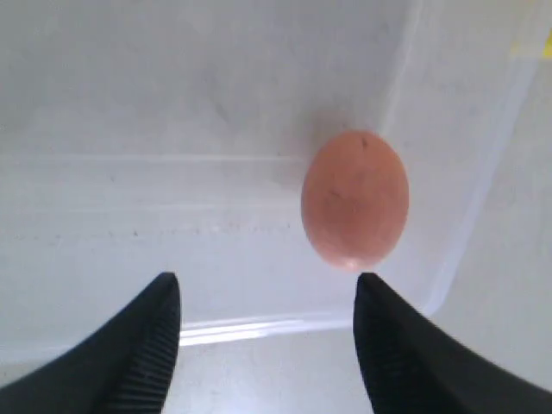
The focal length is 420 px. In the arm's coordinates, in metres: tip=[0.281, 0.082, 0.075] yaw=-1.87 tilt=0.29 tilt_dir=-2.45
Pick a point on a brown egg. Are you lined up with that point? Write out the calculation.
Brown egg: pixel (355, 187)
Spot straight below the gripper: (227, 170)
Gap right in the image ≈ 0.041 m
Gap up in the image ≈ 0.012 m (measured parallel to the ground, though from here the point appears below the landing spot)
Image right, in the arm's axes = (cos(yaw), sin(yaw)) = (cos(-1.87), sin(-1.87)) = (-0.295, -0.956)
Image up, in the arm's axes = (-sin(yaw), cos(yaw)) = (0.956, -0.295)
Move = gap right × image right + gap up × image up = 0.041 × (-0.295, -0.956) + 0.012 × (0.956, -0.295) = (-0.001, -0.043) m
Goal = tip + move = (0.281, 0.082) + (-0.001, -0.043) = (0.280, 0.039) m
Distance to move = √((-0.001)² + (-0.043)²) = 0.043 m
Lined up (within 0.02 m)? 0.043 ≥ 0.02, so no
